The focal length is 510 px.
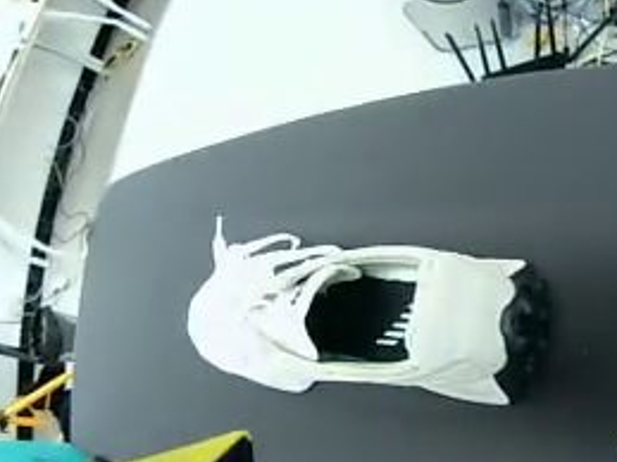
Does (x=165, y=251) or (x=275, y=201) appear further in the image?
(x=165, y=251)

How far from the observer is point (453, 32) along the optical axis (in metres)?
1.032

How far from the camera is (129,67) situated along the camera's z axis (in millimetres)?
2886

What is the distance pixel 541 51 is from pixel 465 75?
191 mm

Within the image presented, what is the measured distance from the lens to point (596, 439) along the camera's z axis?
0.238 meters

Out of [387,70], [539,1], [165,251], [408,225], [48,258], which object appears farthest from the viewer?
[48,258]

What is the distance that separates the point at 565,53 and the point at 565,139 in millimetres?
835

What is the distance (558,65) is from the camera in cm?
97.2

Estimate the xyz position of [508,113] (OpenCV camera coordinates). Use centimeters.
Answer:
(14.1, -8.8, 33.5)

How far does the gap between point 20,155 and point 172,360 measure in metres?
3.046

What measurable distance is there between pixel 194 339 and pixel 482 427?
24.3cm

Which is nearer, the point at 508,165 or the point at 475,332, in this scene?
the point at 475,332

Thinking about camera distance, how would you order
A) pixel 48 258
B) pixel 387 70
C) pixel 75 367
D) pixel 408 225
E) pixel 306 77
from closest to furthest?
pixel 408 225 < pixel 75 367 < pixel 387 70 < pixel 306 77 < pixel 48 258

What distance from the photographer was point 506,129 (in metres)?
0.333

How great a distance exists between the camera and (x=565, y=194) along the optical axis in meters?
0.292

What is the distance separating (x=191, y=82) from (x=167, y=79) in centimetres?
27.6

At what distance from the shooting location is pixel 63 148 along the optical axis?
314.8 cm

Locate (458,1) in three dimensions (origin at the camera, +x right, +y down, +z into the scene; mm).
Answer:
(289, -490, 944)

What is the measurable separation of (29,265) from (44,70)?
1277mm

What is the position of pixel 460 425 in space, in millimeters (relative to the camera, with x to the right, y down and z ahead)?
(95, 127, 297)

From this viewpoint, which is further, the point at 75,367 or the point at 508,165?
the point at 75,367

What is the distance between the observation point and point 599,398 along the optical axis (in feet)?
0.800

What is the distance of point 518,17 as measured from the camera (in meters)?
1.011
